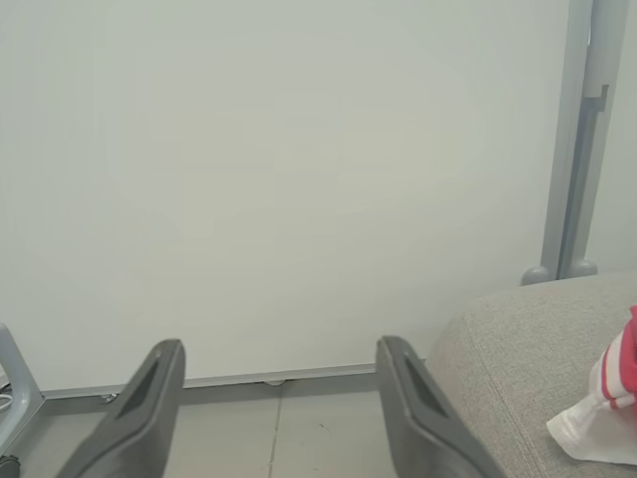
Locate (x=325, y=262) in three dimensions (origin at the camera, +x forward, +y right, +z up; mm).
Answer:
(779, 9, -40)

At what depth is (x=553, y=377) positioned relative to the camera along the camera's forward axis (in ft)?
1.218

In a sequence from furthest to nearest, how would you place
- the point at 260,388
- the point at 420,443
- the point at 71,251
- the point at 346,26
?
the point at 260,388, the point at 71,251, the point at 346,26, the point at 420,443

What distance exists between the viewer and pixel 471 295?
813 millimetres

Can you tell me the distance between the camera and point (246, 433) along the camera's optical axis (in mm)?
809

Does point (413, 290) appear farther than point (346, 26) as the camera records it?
Yes

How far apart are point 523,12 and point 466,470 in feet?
2.315

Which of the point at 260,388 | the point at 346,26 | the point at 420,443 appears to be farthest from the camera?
the point at 260,388

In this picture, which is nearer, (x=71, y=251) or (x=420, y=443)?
(x=420, y=443)

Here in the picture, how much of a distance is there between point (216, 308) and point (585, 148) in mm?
613

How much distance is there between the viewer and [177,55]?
648 mm

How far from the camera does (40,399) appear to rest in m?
0.853

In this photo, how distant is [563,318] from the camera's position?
436mm

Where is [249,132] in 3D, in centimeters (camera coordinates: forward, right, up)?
(69.3, -10.1, 15.1)

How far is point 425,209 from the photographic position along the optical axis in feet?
2.465

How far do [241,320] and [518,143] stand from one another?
1.675 feet

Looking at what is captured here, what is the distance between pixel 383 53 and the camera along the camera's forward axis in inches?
26.15

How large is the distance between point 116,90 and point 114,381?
53.0cm

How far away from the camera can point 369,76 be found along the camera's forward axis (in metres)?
0.674

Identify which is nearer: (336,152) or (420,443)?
(420,443)

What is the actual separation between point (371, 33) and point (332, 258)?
328mm

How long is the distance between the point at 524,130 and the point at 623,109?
0.437 ft

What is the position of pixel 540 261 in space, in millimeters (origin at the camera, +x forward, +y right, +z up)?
(791, 348, -38)
